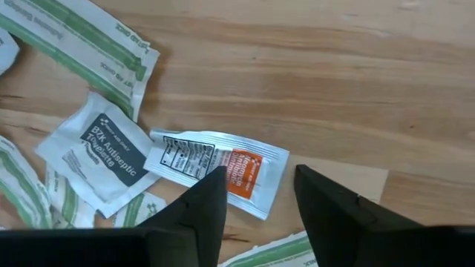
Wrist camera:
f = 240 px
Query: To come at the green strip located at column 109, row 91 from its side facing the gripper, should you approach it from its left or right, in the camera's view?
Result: Right
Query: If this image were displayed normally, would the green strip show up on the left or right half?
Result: Left
